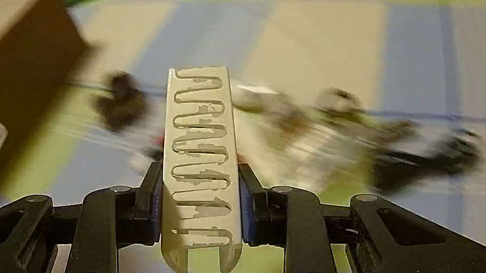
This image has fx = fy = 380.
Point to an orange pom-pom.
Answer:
No orange pom-pom in view, so I can't say.
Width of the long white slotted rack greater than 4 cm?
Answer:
No
